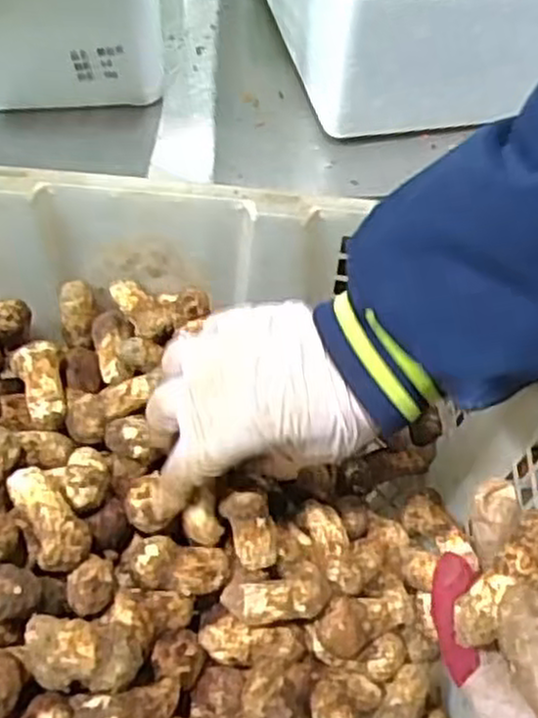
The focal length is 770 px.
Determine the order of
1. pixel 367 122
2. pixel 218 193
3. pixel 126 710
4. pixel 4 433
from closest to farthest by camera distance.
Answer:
pixel 126 710, pixel 4 433, pixel 218 193, pixel 367 122

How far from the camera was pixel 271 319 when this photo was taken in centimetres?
39.3

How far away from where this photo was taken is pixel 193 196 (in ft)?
1.514

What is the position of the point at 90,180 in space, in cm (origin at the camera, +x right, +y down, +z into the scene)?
(-10.7, -10.8, 46.3)

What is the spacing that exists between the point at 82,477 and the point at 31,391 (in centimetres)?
6.7

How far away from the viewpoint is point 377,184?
541mm

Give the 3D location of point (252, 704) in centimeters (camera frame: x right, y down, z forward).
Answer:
(-0.8, 17.2, 39.2)

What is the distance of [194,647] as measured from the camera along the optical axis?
411 millimetres

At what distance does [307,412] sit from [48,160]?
299 mm

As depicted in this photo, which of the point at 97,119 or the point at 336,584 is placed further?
the point at 97,119

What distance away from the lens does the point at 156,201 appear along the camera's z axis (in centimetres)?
46.3

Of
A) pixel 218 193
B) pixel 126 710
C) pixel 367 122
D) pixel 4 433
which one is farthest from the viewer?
pixel 367 122

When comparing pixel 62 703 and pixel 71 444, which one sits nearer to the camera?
pixel 62 703

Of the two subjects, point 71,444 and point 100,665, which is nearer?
point 100,665

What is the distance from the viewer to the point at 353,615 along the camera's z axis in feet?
1.368

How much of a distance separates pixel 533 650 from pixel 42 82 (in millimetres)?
481

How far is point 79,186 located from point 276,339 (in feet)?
0.558

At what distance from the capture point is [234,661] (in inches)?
16.47

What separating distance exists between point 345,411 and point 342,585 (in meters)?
0.122

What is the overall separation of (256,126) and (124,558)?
1.037ft

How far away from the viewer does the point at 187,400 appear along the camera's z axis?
384 millimetres

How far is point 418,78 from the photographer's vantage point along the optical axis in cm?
51.2

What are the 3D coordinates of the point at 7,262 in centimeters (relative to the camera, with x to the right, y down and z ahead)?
(-16.6, -6.2, 49.4)
